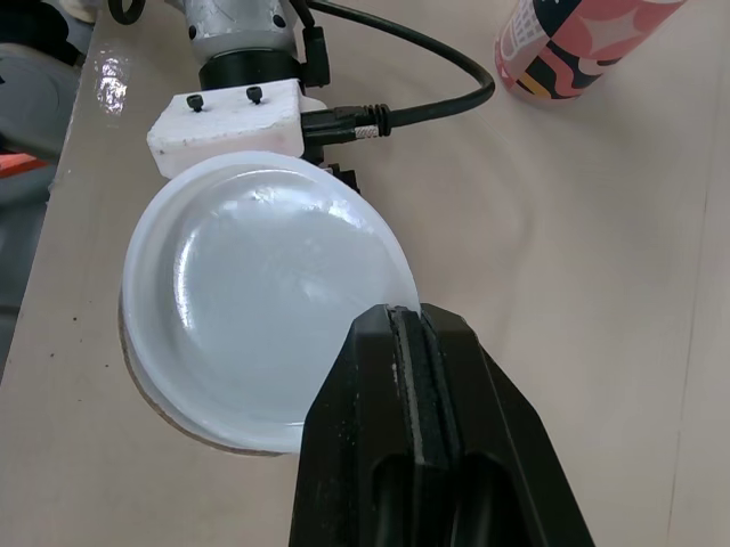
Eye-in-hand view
Work out how far the translucent white lid at 264,299 is from the spot at pixel 74,235. Roughly is fine.
Answer:
18 centimetres
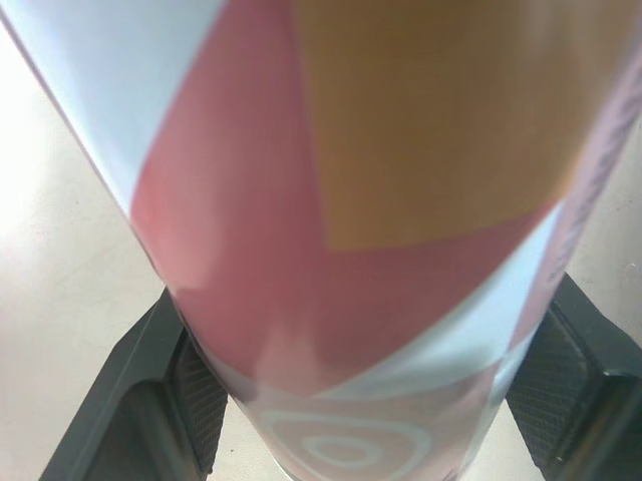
Work out how far the spot at pixel 541,421 is from the tube at 351,200. Roughly is fine.
Answer:
5 centimetres
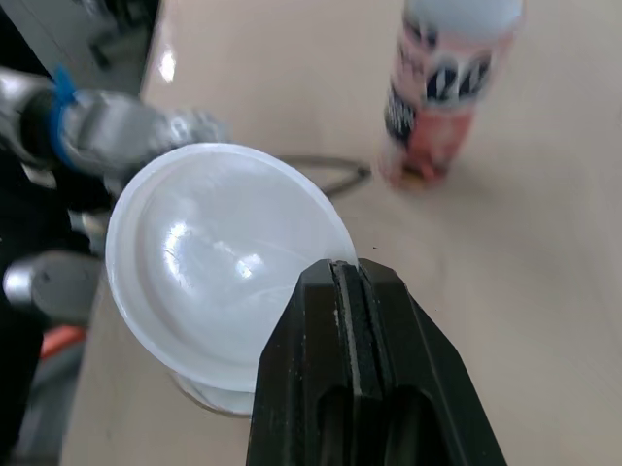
Work out how far the lid at 223,262 is from the spot at pixel 180,210. Roughly is fine.
Answer:
2 centimetres
